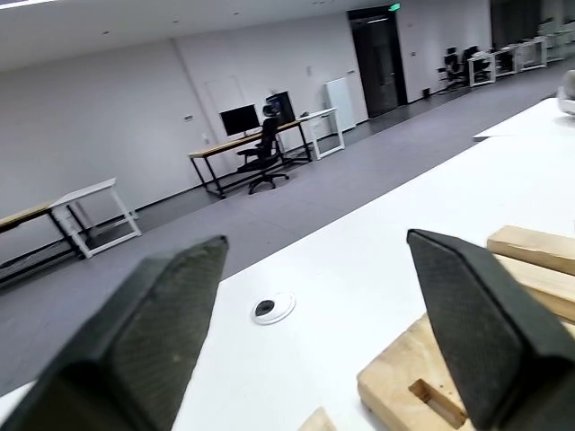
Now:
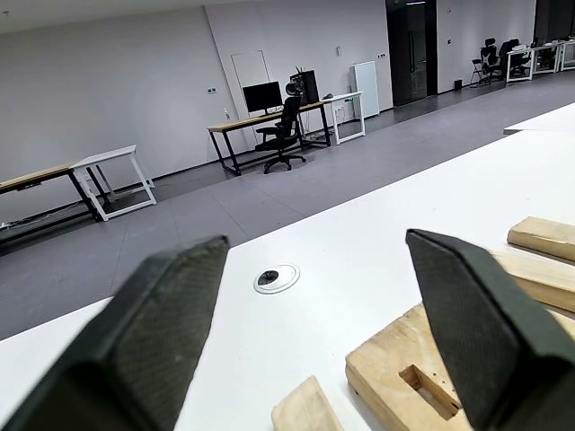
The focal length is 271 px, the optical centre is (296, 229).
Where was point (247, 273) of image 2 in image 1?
[243, 305]
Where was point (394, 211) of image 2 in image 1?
[381, 227]
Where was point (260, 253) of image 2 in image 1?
[254, 282]
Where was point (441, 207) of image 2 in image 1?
[424, 219]
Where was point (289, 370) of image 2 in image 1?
[297, 404]
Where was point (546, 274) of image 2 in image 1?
[529, 279]
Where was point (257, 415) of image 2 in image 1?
out of view
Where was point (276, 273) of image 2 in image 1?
[272, 302]
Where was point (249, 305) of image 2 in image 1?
[249, 339]
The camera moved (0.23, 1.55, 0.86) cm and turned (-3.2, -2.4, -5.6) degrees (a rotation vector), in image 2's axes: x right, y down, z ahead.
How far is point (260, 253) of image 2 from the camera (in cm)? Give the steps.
In image 1: (254, 282)
Lens distortion: small
With the camera's turn undone = (254, 282) rotated by (3.2, 2.4, 5.6) degrees = (262, 262)
Disparity in y = 262 - 253 = 9 px, too small to triangulate
Depth: about 41.4 cm
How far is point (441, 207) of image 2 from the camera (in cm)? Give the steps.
In image 1: (424, 219)
Lens distortion: small
With the camera's turn undone = (424, 219) rotated by (3.2, 2.4, 5.6) degrees = (440, 217)
Disparity in y = 217 - 207 = 10 px
Pixels from centre = 217 - 229 = -12 px
Depth = (focal length * move down - pixels from centre * move ahead) / disparity = (271 * 1.55 - (-12) * 0.86) / 10 = (420.05 - (-10.32)) / 10 = 430.37 / 10 = 43.0 cm
